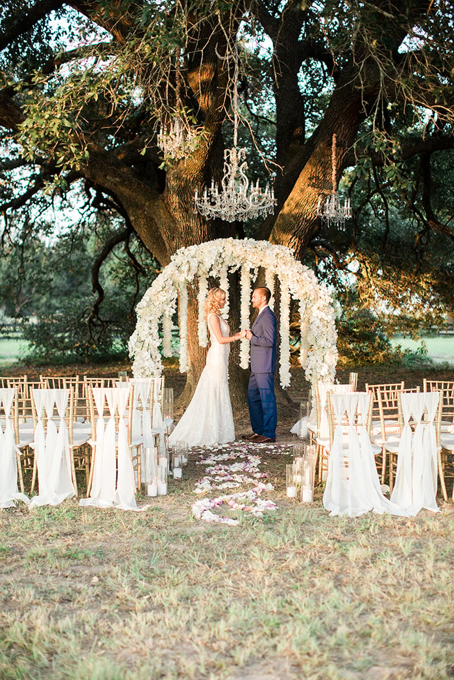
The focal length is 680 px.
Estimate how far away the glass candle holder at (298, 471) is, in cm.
601.2
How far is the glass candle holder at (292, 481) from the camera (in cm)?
604.3
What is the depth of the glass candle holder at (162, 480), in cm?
635.5
